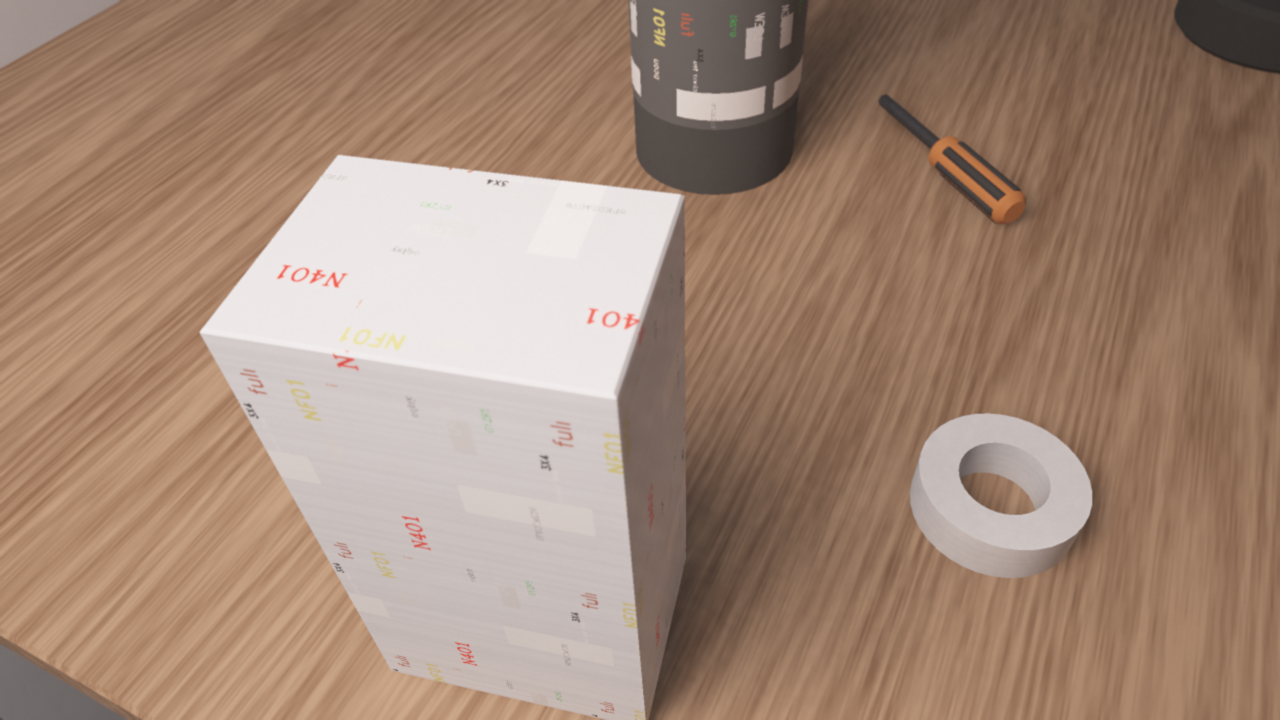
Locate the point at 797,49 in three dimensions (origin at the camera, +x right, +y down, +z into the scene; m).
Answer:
(0.077, -0.151, 0.443)

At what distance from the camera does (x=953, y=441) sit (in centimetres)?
34.2

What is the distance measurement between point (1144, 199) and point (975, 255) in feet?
0.337

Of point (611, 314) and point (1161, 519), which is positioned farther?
point (1161, 519)

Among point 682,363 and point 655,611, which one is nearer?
point 682,363

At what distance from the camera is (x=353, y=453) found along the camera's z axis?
0.209 metres

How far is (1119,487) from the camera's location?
34.8cm

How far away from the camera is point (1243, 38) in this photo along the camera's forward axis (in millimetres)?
533

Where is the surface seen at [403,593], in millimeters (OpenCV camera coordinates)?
(-68, 67, 260)

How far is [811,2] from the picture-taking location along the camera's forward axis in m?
0.621

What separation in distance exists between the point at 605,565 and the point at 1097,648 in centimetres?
18.9

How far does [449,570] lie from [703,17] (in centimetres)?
28.0

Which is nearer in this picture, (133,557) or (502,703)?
(502,703)

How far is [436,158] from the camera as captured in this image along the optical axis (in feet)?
1.684

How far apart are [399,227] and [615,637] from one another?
123 mm

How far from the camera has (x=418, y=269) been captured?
197mm

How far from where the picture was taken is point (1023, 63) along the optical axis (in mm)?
557
